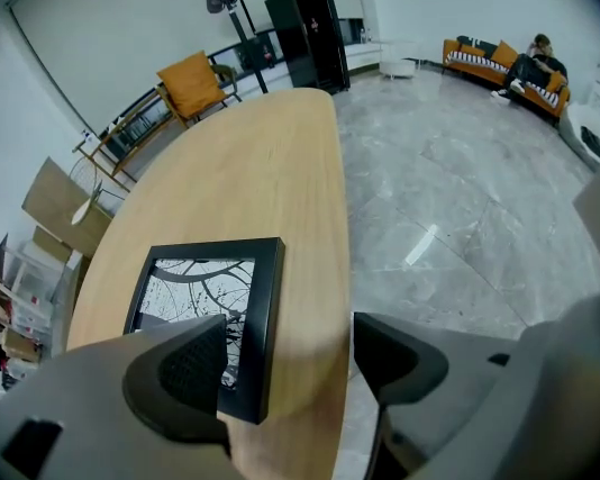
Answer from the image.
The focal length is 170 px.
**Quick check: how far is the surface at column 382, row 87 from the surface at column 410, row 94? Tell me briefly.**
About 0.362 metres, straight-line.

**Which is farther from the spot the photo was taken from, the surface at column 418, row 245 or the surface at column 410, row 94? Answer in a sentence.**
The more distant is the surface at column 410, row 94.

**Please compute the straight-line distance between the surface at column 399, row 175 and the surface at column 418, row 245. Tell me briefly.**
Roughly 0.365 metres in a straight line.

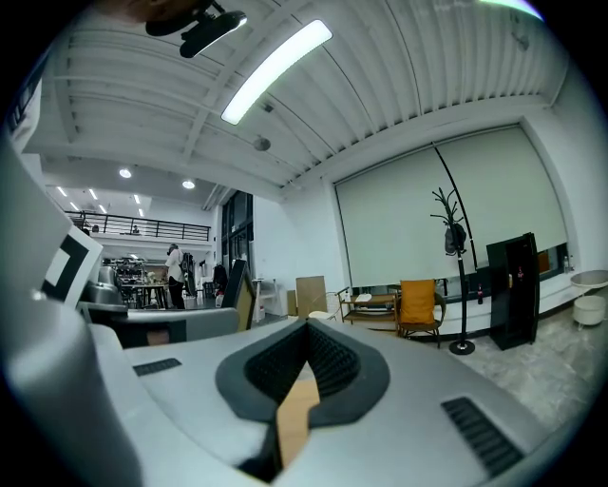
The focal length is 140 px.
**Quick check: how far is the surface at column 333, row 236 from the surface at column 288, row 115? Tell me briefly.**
About 1.841 metres, straight-line.

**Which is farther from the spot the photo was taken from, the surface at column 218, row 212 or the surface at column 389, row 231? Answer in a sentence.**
The more distant is the surface at column 218, row 212.

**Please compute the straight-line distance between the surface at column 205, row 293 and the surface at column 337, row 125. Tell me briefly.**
Roughly 7.495 metres in a straight line.

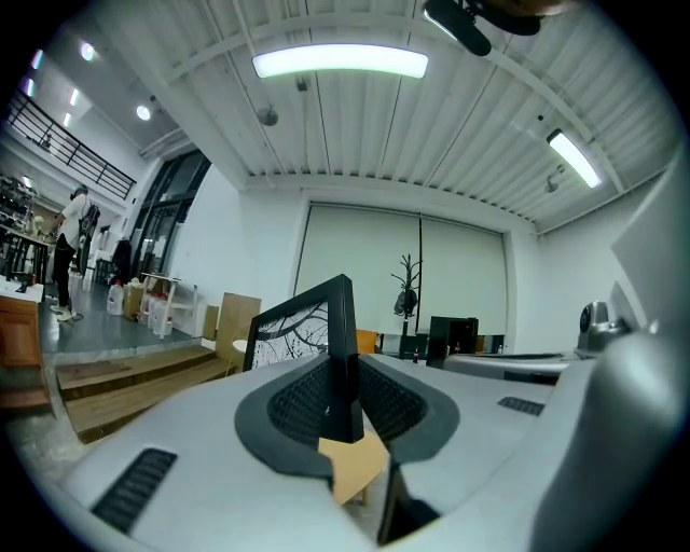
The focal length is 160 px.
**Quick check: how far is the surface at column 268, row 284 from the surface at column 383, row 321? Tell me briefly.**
About 1.638 metres, straight-line.

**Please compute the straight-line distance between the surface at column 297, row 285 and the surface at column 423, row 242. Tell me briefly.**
Roughly 2.009 metres in a straight line.

